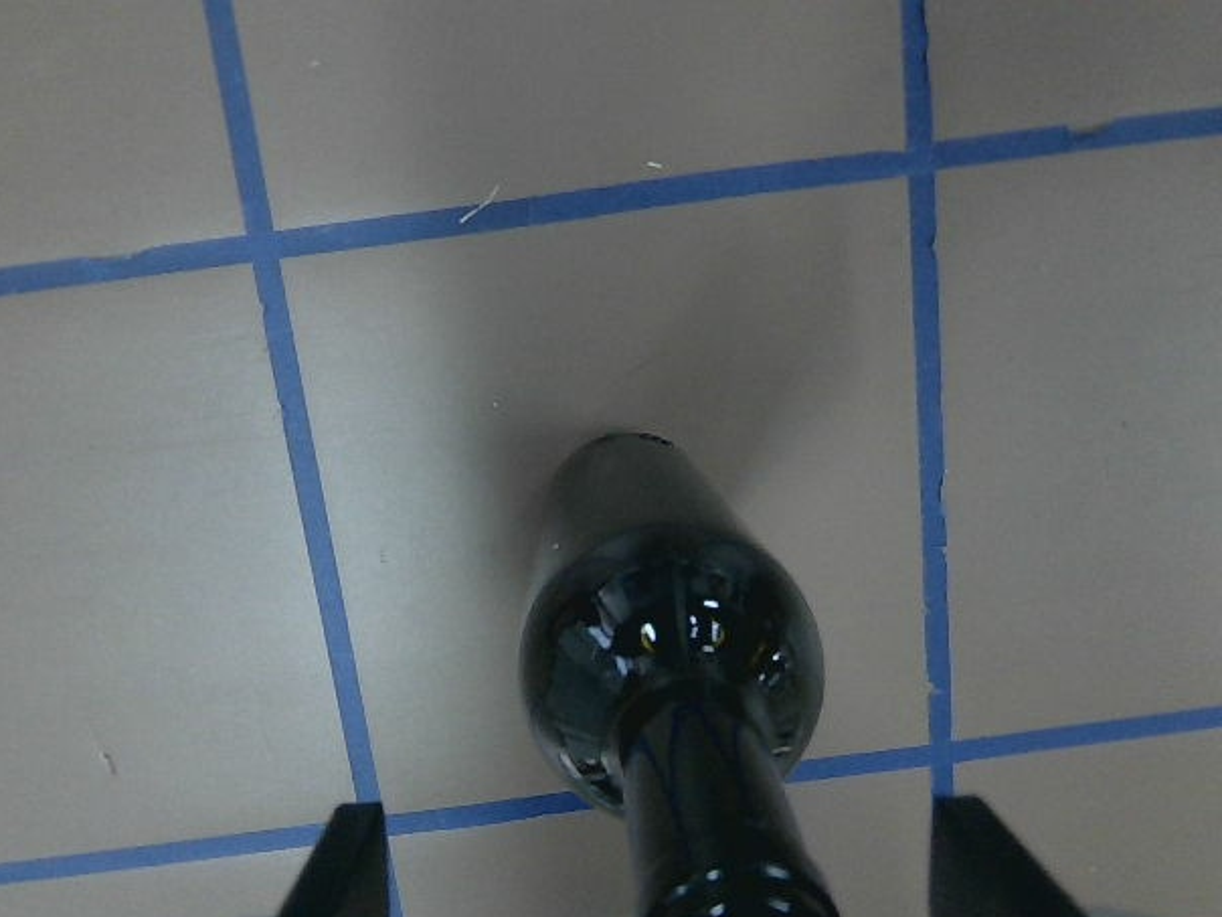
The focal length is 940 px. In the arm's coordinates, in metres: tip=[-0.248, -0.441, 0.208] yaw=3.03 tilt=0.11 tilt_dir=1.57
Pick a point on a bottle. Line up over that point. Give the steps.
Bottle: at (670, 652)
Spot straight below the gripper: (652, 825)
Error right in the image ≈ 0.007 m
Error up in the image ≈ 0.014 m
Image right, in the arm's axes = (cos(yaw), sin(yaw)) = (cos(3.03), sin(3.03)) = (-0.994, 0.111)
Image up, in the arm's axes = (-sin(yaw), cos(yaw)) = (-0.111, -0.994)
Move = error right × image right + error up × image up = 0.007 × (-0.994, 0.111) + 0.014 × (-0.111, -0.994) = (-0.009, -0.013) m
New position = tip + move = (-0.248, -0.441) + (-0.009, -0.013) = (-0.257, -0.454) m
Length of the move = √((-0.009)² + (-0.013)²) = 0.016 m
Lined up before the move (within 0.02 m)? 0.016 < 0.02, so yes
